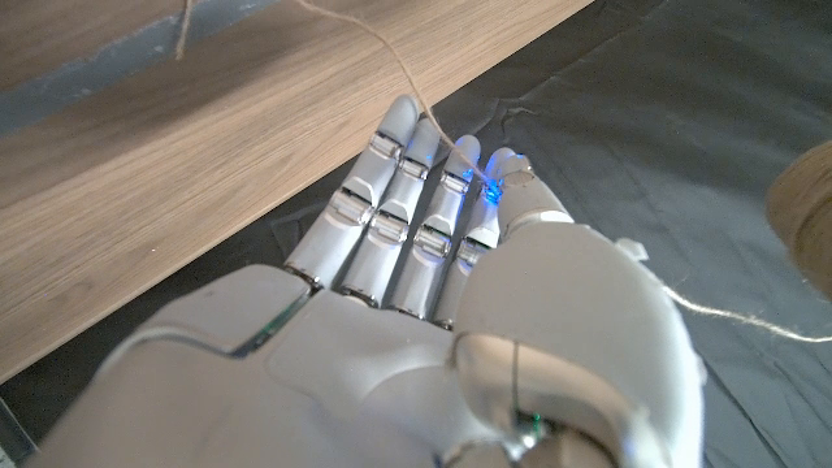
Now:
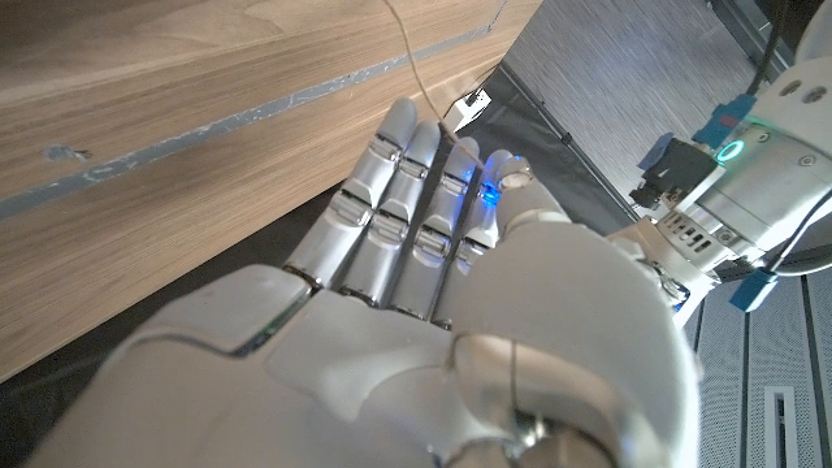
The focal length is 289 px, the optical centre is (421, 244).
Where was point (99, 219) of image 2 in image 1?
[363, 17]
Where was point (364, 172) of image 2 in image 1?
moved
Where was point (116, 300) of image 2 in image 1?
[337, 151]
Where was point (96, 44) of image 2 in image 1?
out of view
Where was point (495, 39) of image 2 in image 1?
out of view
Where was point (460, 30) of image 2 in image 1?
out of view
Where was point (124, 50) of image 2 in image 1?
out of view
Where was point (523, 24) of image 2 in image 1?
out of view
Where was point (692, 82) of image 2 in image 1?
out of view
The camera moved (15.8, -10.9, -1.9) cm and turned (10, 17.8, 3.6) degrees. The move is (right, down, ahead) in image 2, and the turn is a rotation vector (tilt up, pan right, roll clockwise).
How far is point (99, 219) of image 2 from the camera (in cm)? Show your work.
Same point in image 1: (363, 17)
Lens distortion: small, but non-square pixels can throw off triangulation
Depth by eye ≈ 26.6 cm
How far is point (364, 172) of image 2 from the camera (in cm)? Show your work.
Same point in image 1: it moved, so can't triangulate
Depth by eye ≈ 11.4 cm
